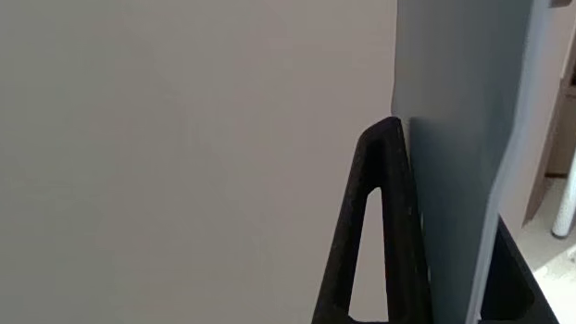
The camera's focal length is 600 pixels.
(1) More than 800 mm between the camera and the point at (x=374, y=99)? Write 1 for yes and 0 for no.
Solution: 0
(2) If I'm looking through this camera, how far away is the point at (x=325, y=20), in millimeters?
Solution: Maybe 344 mm.
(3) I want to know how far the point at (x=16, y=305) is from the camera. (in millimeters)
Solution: It's about 389 mm away.
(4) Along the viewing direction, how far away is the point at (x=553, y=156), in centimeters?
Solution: Looks like 153.6 cm.
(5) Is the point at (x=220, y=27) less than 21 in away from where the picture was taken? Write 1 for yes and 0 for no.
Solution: 1
